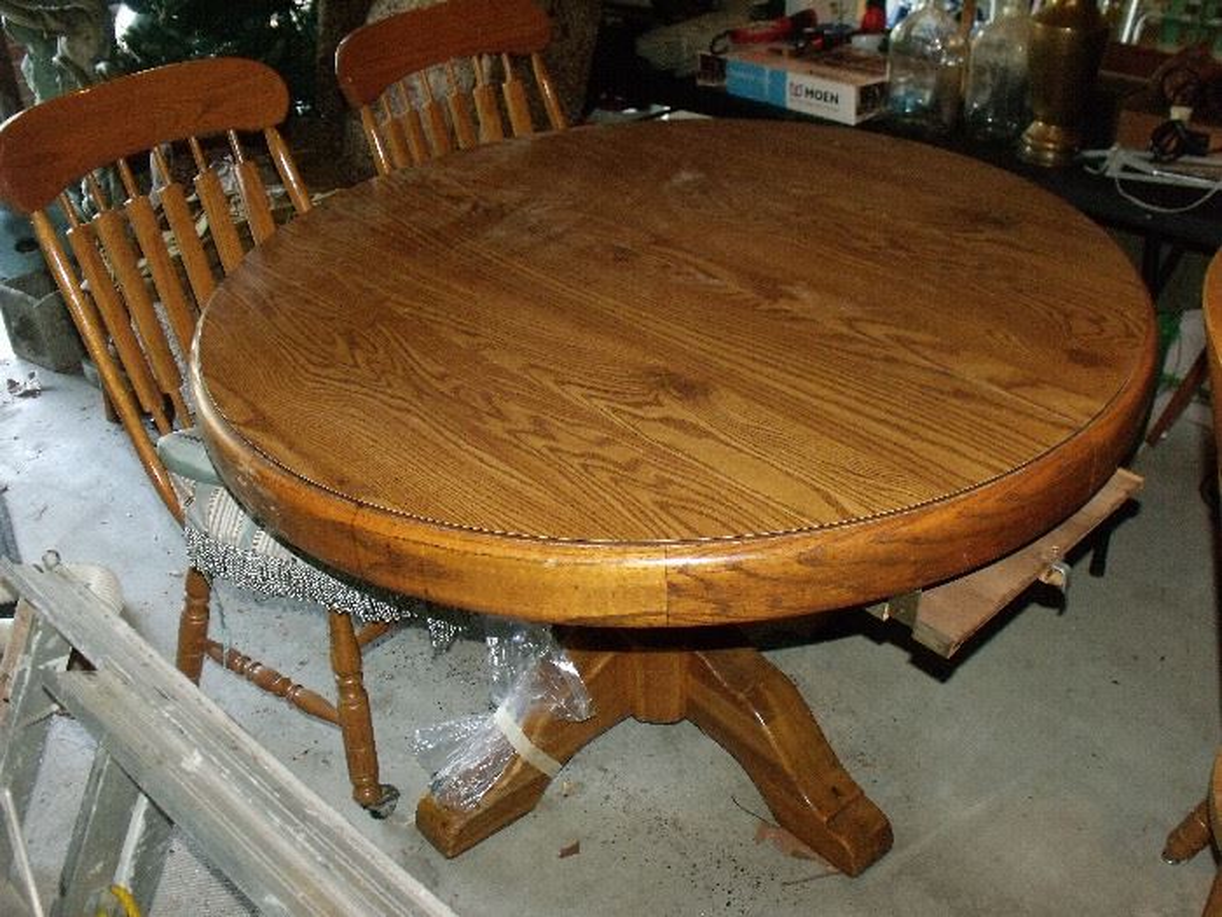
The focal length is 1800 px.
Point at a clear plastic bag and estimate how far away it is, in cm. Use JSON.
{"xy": [500, 729], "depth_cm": 254.1}
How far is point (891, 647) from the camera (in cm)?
284.2
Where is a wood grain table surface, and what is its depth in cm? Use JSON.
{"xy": [674, 407], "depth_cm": 195.2}
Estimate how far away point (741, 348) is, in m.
2.054
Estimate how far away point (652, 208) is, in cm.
241.6
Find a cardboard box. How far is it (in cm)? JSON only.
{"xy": [812, 81], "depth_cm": 318.6}
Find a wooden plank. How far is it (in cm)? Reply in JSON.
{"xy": [1009, 573], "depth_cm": 198.7}
